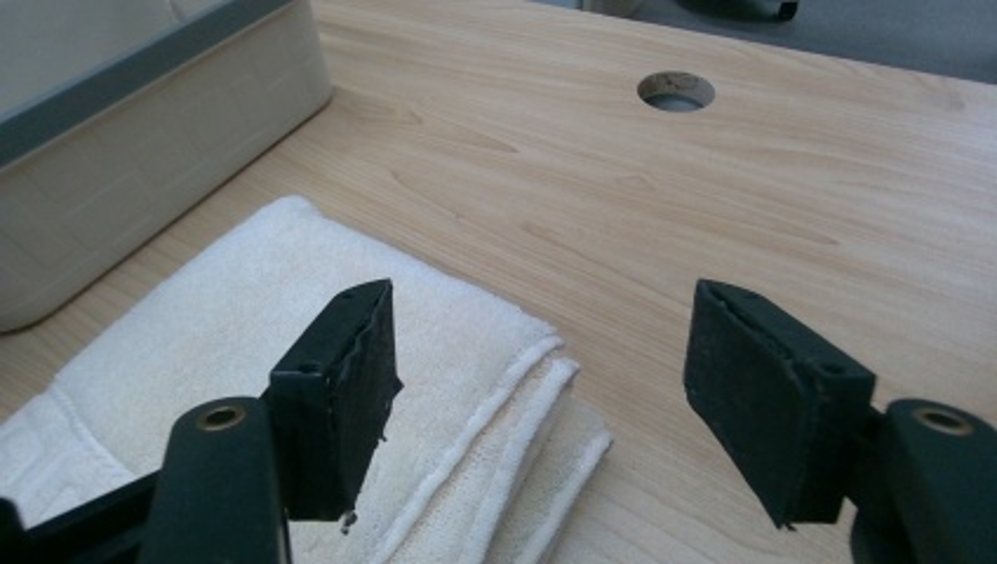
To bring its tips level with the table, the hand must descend 0.097 metres.
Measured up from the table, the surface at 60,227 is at 0.038 metres.
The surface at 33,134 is 0.079 metres above the table.
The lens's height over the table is 0.189 metres.
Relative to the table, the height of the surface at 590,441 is 0.023 metres.
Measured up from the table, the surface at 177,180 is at 0.023 metres.
